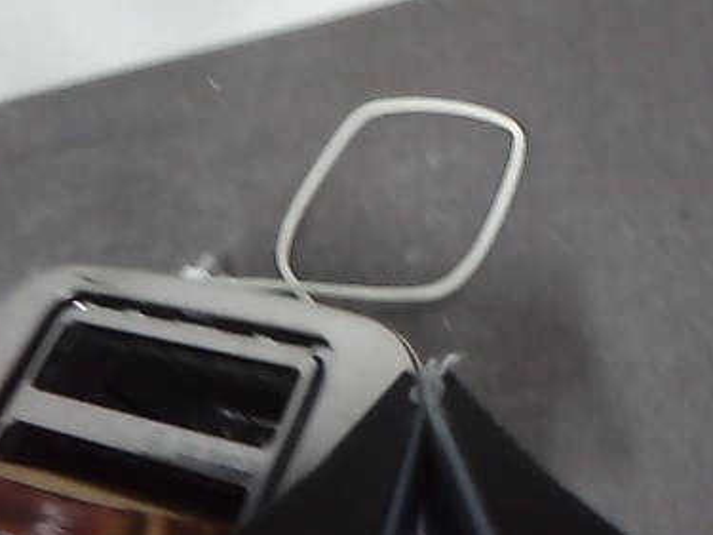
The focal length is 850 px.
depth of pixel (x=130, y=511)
Roughly 35.4 cm.

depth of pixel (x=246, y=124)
Roughly 75.7 cm.

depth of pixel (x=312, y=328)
Roughly 38.7 cm.

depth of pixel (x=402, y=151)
Roughly 67.5 cm.

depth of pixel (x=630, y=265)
Roughly 55.0 cm.

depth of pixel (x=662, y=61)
Roughly 62.3 cm.

